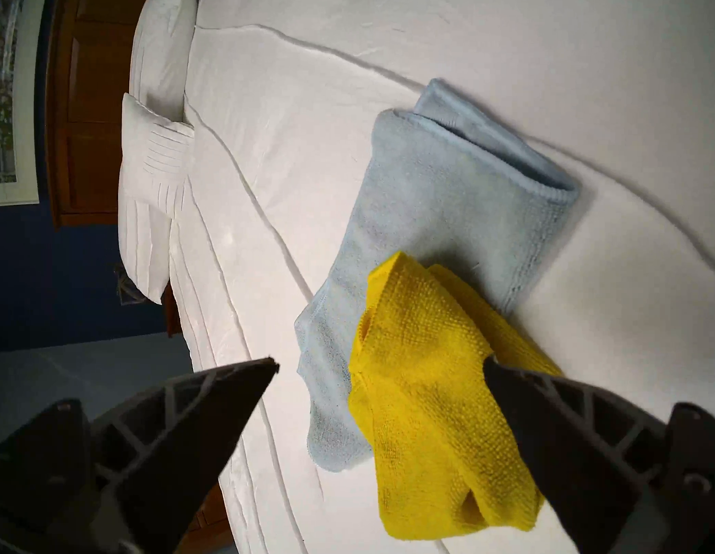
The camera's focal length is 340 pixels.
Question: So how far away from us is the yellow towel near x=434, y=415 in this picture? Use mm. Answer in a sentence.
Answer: The z-distance from the camera to the yellow towel near x=434, y=415 is 146 mm.

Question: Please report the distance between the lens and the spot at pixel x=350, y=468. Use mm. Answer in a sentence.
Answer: In camera coordinates, the spot at pixel x=350, y=468 has a depth of 275 mm.

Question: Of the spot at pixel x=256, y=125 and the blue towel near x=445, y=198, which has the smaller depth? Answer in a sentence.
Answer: Checking the spot at pixel x=256, y=125 against the blue towel near x=445, y=198, the one with less depth is the blue towel near x=445, y=198.

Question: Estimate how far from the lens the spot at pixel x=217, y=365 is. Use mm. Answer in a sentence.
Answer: The spot at pixel x=217, y=365 lies at roughly 766 mm from the camera.

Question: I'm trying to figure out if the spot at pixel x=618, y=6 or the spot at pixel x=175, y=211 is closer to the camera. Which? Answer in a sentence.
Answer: Out of the spot at pixel x=618, y=6 and the spot at pixel x=175, y=211, closest to the camera is the spot at pixel x=618, y=6.

